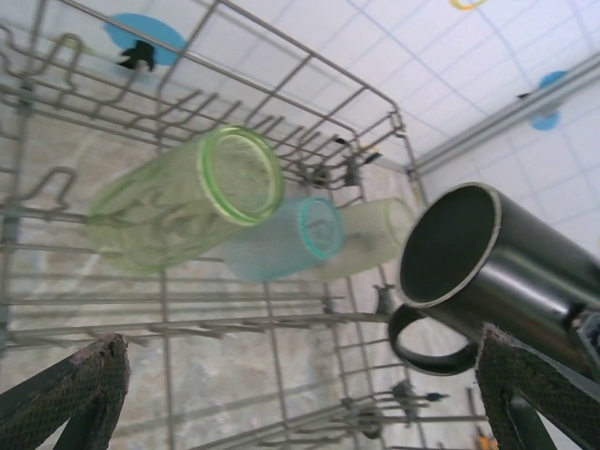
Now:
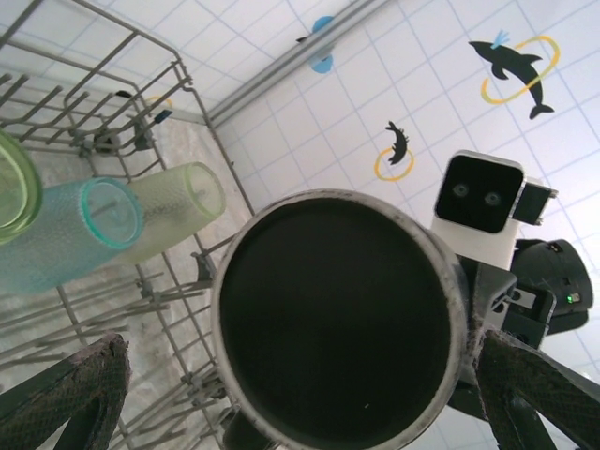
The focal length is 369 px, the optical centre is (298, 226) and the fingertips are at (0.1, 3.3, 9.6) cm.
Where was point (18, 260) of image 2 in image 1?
[246, 250]
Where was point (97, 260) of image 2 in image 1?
[301, 264]
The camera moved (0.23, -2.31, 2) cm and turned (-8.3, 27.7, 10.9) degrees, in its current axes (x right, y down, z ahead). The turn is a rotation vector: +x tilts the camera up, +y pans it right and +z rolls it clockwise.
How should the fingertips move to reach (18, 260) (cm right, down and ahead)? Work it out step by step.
In image 1: (246, 250)
Lens distortion: small
With the camera's turn undone = (246, 250) rotated by (8.3, -27.7, -10.9) degrees = (36, 226)
Disparity in y = 226 - 260 = -34 px
Pixels from centre = 226 - 226 = 0 px
Depth = (focal length * move down - pixels from centre * move ahead) / disparity = (369 * (-2.31) - 0 * 2) / (-34) = (-852.39 - 0) / (-34) = -852.39 / (-34) = 25.1 cm
Right of the camera: about -19.4 cm
Down from the camera: about 2.3 cm
Offset = (right, down, depth) - fingertips = (-19.4, 2.3, 25.1) - (0.1, 3.3, 9.6) = (-19.5, -1.0, 15.5) cm
If I closed now, would that point be between the fingertips? no
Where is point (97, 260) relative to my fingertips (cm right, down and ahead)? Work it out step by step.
In image 1: (301, 264)
Lens distortion: small
With the camera's turn undone = (301, 264) rotated by (8.3, -27.7, -10.9) degrees = (112, 228)
Disparity in y = 228 - 260 = -32 px
Pixels from centre = 228 - 226 = 2 px
Depth = (focal length * move down - pixels from centre * move ahead) / disparity = (369 * (-2.31) - 2 * 2) / (-32) = (-852.39 - 4) / (-32) = -856.39 / (-32) = 26.8 cm
Right of the camera: about -14.8 cm
Down from the camera: about 2.5 cm
Offset = (right, down, depth) - fingertips = (-14.8, 2.5, 26.8) - (0.1, 3.3, 9.6) = (-14.9, -0.8, 17.2) cm
If I closed now, would that point be between the fingertips? no
